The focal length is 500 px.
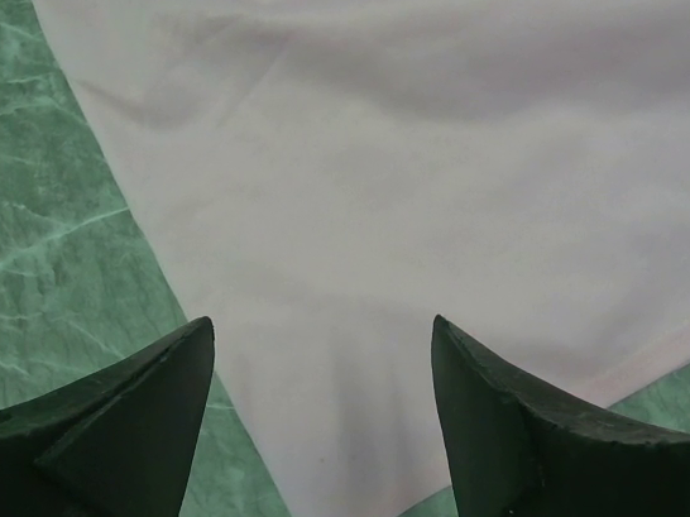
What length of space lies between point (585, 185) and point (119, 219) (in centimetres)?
24.0

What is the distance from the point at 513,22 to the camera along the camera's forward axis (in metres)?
0.25

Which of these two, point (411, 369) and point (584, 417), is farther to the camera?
point (411, 369)

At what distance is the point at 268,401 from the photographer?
0.837 feet

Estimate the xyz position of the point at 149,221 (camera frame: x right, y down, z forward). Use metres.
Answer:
(-0.102, -0.019, 0.259)

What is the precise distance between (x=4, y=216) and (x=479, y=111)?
0.26m

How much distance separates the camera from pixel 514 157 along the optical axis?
25.2 centimetres

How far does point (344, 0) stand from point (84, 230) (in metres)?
0.18

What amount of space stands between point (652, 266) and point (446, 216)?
0.10 metres

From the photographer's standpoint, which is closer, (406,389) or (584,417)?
(584,417)

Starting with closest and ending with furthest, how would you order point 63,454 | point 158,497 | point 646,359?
point 63,454
point 158,497
point 646,359

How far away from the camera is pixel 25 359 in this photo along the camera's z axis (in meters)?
0.26

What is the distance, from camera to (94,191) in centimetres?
26.1

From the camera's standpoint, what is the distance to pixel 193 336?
5.03 inches

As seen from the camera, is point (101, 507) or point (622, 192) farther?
point (622, 192)

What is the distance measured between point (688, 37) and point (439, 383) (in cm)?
23.4

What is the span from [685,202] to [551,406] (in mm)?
220

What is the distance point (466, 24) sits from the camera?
253 millimetres

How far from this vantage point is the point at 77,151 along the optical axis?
262mm

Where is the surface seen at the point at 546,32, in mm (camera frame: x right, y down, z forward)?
(101, -113, 252)

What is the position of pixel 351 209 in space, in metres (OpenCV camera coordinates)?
(0.003, -0.025, 0.255)

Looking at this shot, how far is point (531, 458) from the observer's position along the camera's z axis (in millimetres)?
70

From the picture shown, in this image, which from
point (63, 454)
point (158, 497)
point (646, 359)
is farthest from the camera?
point (646, 359)
